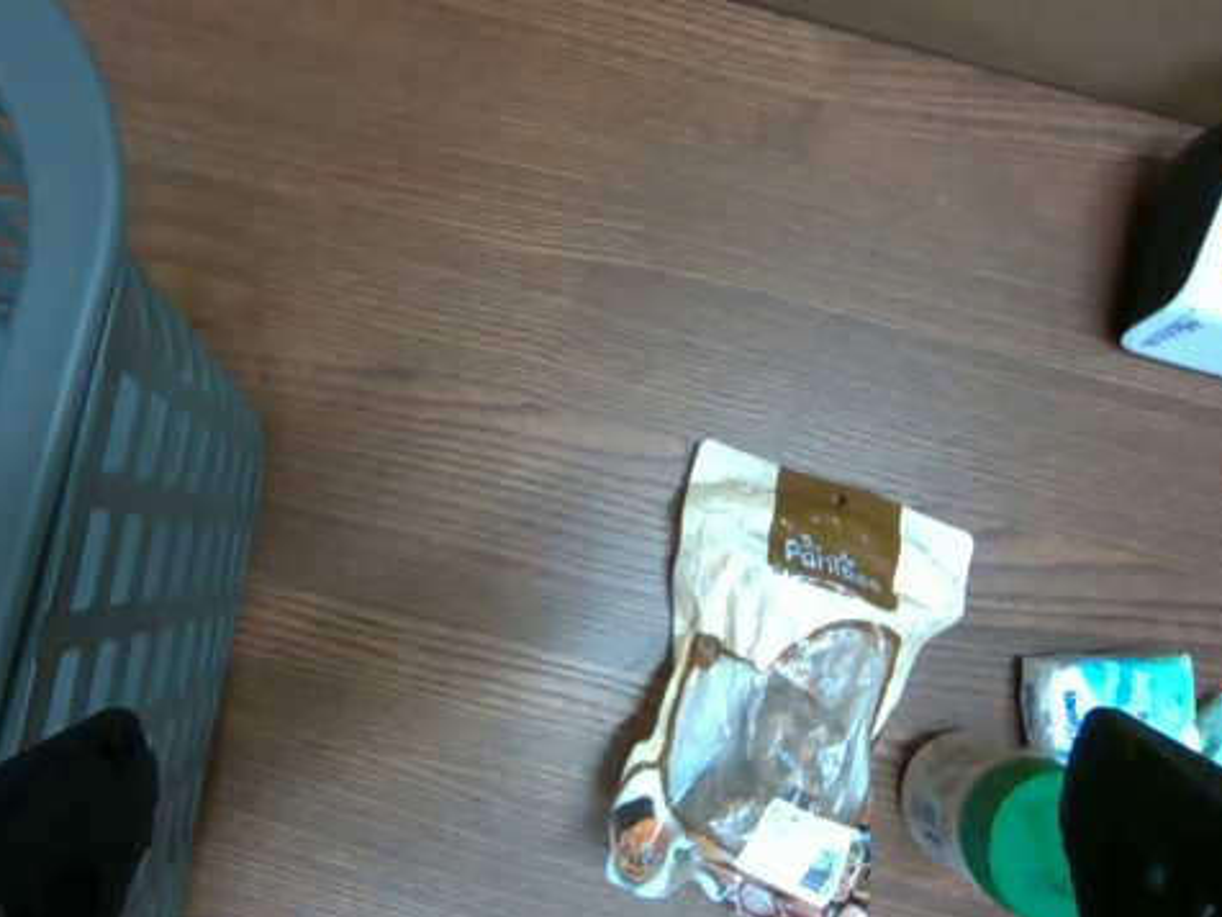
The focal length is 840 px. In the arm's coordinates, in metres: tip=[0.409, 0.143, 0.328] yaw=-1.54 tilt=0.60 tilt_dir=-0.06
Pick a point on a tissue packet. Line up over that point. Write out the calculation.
Tissue packet: pixel (815, 576)
Going straight down, the gripper lands at: (520, 624)
Gap right in the picture ≈ 0.142 m
Gap up in the picture ≈ 0.026 m
Picture right, in the arm's axes = (cos(yaw), sin(yaw)) = (cos(-1.54), sin(-1.54)) = (0.031, -1.000)
Picture up, in the arm's axes = (-sin(yaw), cos(yaw)) = (1.000, 0.031)
Move = gap right · picture right + gap up · picture up = 0.142 · (0.031, -1.000) + 0.026 · (1.000, 0.031) = (0.030, -0.141) m
Target = tip + move = (0.409, 0.143) + (0.030, -0.141) = (0.439, 0.002) m
Distance to move = √(0.030² + (-0.141)²) = 0.144 m
Lined up to begin with (within 0.02 m)? 0.144 ≥ 0.02, so no
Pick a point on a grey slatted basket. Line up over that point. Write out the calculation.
Grey slatted basket: pixel (6, 448)
Going straight down, the gripper lands at: (520, 624)
Gap right in the picture ≈ -0.100 m
Gap up in the picture ≈ 0.044 m
Picture right, in the arm's axes = (cos(yaw), sin(yaw)) = (cos(-1.54), sin(-1.54)) = (0.031, -1.000)
Picture up, in the arm's axes = (-sin(yaw), cos(yaw)) = (1.000, 0.031)
Move = gap right · picture right + gap up · picture up = -0.100 · (0.031, -1.000) + 0.044 · (1.000, 0.031) = (0.041, 0.101) m
Target = tip + move = (0.409, 0.143) + (0.041, 0.101) = (0.450, 0.244) m
Distance to move = √(0.041² + 0.101²) = 0.109 m
Lined up to begin with (within 0.02 m)? 0.109 ≥ 0.02, so no
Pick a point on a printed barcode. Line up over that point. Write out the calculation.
Printed barcode: pixel (822, 872)
Going straight down, the gripper lands at: (520, 624)
Gap right in the picture ≈ 0.143 m
Gap up in the picture ≈ -0.111 m
Picture right, in the arm's axes = (cos(yaw), sin(yaw)) = (cos(-1.54), sin(-1.54)) = (0.031, -1.000)
Picture up, in the arm's axes = (-sin(yaw), cos(yaw)) = (1.000, 0.031)
Move = gap right · picture right + gap up · picture up = 0.143 · (0.031, -1.000) + (-0.111) · (1.000, 0.031) = (-0.107, -0.146) m
Target = tip + move = (0.409, 0.143) + (-0.107, -0.146) = (0.302, -0.003) m
Distance to move = √((-0.107)² + (-0.146)²) = 0.181 m
Lined up to begin with (within 0.02 m)? 0.181 ≥ 0.02, so no
